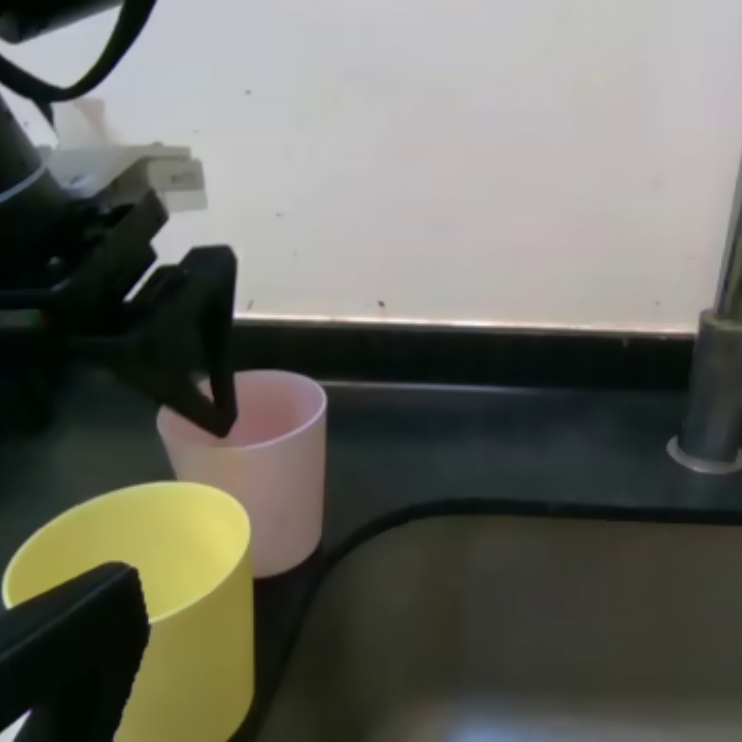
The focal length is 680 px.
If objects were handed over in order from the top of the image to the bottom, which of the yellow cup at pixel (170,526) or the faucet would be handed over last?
the yellow cup

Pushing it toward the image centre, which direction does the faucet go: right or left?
left

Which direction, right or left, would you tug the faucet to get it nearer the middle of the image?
left

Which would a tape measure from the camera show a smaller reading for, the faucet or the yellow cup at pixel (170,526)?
the yellow cup

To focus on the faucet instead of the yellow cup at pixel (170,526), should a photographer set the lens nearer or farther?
farther

